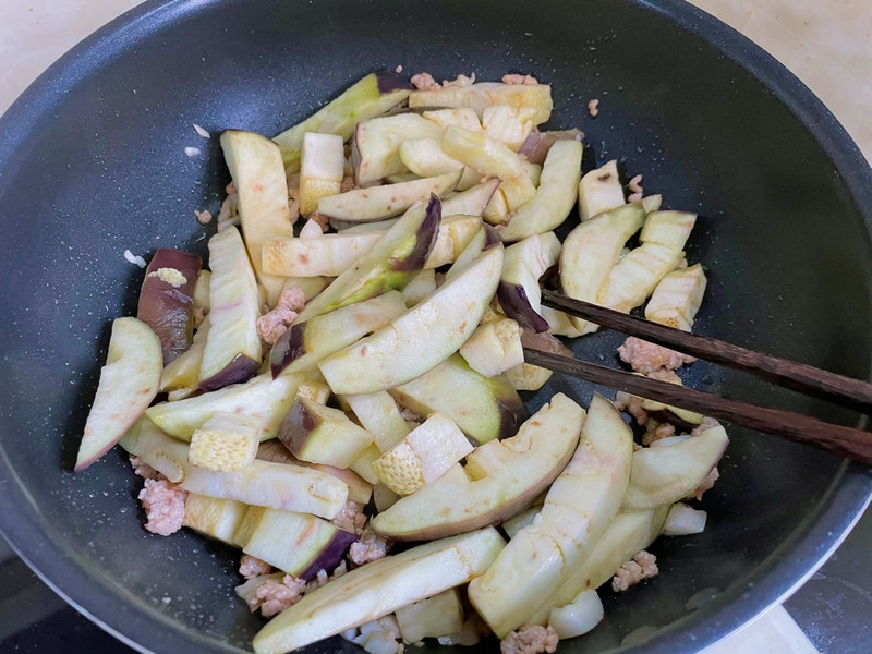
How wide does the hand have to open to take the purple eggplant skin at (170,301)?
Answer:
approx. 1.9 cm
Along its longest axis, how long is the ground pork at (651,356)?
Answer:
approx. 2.8 cm
From where this photo was taken, how far away is the sliced eggplant at (560,523)?
Answer:
approx. 30.1 cm
Report the longest visible dimension of the sliced eggplant at (560,523).
Answer:
approx. 7.4 cm
